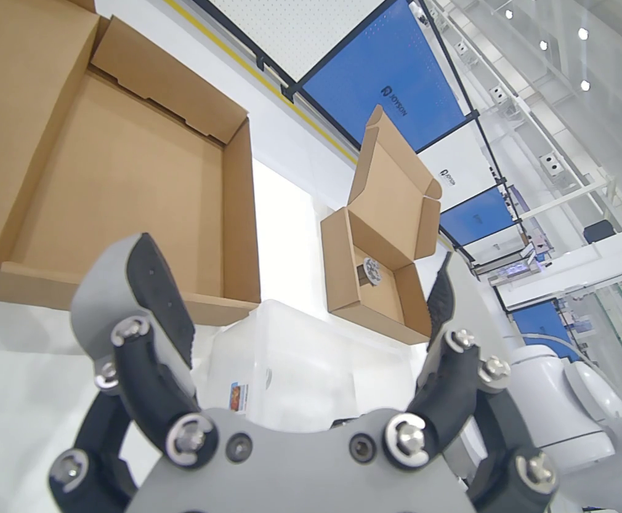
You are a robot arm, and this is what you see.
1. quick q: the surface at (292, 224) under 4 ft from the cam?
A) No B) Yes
B) Yes
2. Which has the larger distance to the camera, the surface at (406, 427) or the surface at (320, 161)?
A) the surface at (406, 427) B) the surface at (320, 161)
B) the surface at (320, 161)
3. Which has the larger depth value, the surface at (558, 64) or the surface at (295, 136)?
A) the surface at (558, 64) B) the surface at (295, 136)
A) the surface at (558, 64)
